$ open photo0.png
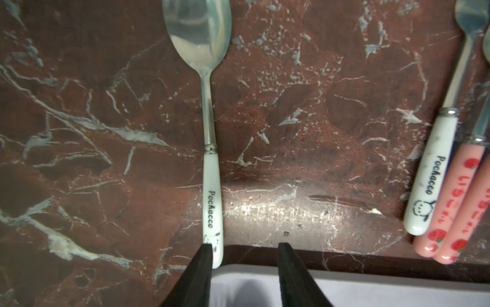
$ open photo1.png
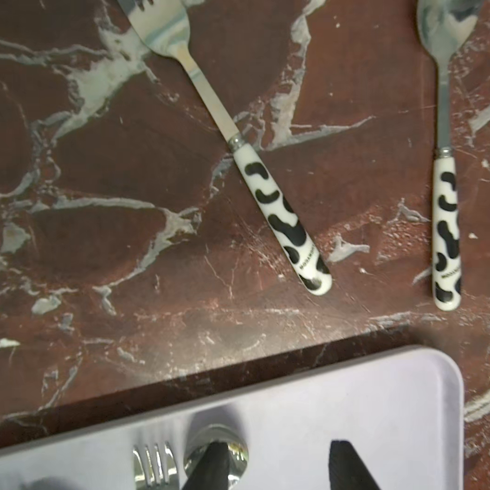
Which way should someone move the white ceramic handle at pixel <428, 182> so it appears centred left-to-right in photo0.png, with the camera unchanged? left
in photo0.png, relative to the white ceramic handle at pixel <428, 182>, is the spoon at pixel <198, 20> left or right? left
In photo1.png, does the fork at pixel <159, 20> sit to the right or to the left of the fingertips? left
